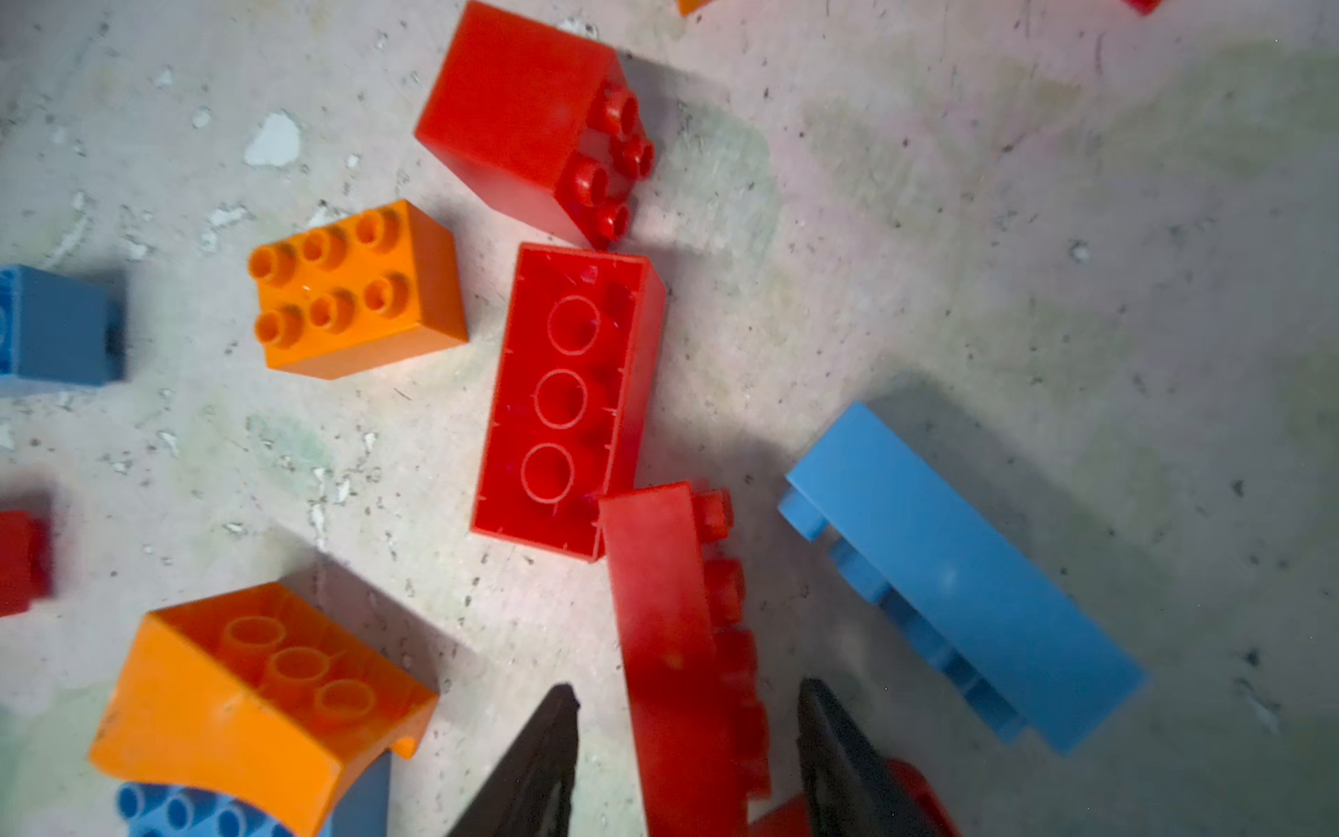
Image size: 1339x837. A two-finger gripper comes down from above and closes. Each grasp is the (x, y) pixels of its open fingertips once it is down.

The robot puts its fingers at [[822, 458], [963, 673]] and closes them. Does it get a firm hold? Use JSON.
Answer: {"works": false, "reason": "too_narrow"}

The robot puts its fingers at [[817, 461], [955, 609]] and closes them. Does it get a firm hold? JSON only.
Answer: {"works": false, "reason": "too_narrow"}

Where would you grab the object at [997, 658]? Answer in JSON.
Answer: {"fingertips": [[830, 631], [981, 475]]}

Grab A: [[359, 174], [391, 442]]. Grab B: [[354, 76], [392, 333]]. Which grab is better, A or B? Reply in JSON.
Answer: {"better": "A", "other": "finger_hits_object"}

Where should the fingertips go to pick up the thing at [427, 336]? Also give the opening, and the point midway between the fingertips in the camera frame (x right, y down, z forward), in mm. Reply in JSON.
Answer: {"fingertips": [[361, 199], [391, 413]], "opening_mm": 61, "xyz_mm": [-87, -35, 136]}

